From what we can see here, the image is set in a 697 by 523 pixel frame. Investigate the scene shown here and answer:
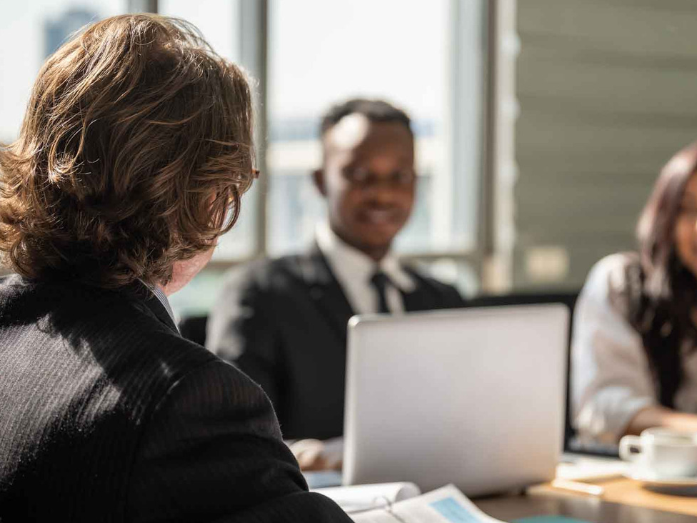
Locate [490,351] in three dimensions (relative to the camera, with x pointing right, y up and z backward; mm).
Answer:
(226, -144, -1582)

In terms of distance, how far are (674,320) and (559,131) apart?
1814 millimetres

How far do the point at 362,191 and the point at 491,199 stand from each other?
1747 mm

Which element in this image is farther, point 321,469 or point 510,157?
point 510,157

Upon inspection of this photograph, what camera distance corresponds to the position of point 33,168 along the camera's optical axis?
103cm

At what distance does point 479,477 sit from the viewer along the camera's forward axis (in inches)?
63.2

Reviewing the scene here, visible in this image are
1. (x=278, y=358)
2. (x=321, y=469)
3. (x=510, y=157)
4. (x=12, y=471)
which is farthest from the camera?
(x=510, y=157)

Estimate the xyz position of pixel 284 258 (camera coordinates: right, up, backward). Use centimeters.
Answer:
(-16, 1, -259)

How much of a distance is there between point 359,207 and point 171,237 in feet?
5.05

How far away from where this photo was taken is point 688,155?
8.12ft

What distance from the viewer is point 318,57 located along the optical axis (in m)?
3.77

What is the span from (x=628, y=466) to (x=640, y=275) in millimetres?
838

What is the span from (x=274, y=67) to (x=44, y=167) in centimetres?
273

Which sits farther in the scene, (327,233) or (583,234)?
(583,234)

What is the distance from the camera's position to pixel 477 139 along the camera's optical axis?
13.6 ft

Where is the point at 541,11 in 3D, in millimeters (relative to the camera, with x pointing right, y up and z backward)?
(788, 1022, -4046)

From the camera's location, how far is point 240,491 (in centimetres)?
87

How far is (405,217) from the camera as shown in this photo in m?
2.58

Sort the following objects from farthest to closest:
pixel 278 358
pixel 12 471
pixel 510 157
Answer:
pixel 510 157, pixel 278 358, pixel 12 471

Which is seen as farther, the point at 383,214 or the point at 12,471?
the point at 383,214

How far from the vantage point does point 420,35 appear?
13.2ft

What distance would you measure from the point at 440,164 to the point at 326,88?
25.2 inches

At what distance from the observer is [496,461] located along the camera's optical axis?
1614mm
